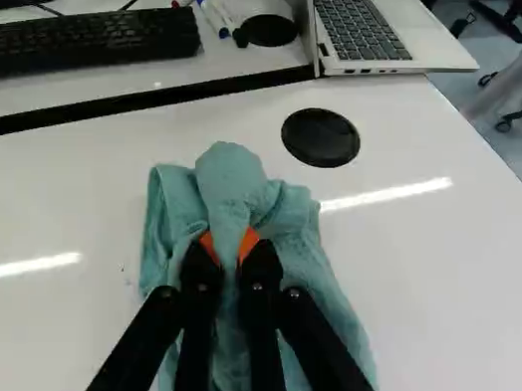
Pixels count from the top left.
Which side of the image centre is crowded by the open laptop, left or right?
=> right
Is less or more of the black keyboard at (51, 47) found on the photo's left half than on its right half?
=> more
